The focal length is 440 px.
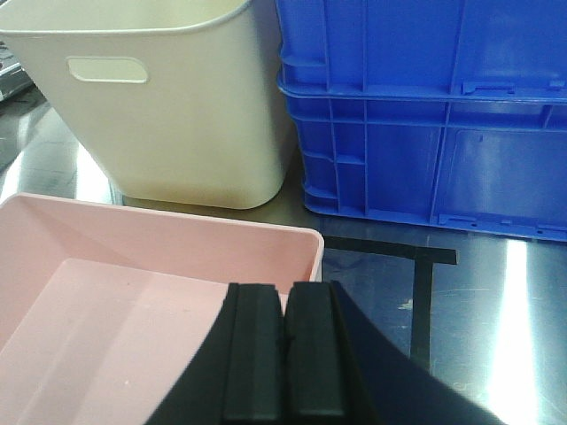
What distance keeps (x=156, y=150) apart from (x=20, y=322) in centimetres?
22.1

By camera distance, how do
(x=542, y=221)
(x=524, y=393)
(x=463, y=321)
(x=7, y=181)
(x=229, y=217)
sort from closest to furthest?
1. (x=524, y=393)
2. (x=463, y=321)
3. (x=542, y=221)
4. (x=229, y=217)
5. (x=7, y=181)

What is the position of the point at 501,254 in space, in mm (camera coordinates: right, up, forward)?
(204, -54, 422)

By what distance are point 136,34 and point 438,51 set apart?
0.741ft

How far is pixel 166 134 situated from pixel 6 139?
428 mm

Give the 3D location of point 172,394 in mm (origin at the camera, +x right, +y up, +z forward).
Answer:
(-19, -33, 73)

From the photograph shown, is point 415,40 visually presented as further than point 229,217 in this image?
No

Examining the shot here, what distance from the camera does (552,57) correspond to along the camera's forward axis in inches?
11.63

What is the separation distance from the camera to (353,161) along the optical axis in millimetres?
417

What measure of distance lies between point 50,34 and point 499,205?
421mm

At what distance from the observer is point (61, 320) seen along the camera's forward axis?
44.0cm

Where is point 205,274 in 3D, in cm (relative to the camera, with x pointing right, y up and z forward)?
(-8.0, -7.7, 43.7)

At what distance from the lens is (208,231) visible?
1.256 feet

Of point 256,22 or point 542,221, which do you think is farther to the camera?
point 542,221

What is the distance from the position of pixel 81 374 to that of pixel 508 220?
42.1 centimetres

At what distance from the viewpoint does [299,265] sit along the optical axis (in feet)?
1.248

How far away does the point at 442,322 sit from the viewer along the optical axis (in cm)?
38.5

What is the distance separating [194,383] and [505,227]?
1.381 ft

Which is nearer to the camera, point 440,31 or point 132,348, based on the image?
point 440,31

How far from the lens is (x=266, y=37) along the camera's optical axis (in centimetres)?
38.6

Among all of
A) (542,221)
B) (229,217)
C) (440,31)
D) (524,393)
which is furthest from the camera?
(229,217)

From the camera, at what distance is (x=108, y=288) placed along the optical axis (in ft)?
1.504

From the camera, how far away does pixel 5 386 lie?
15.66 inches
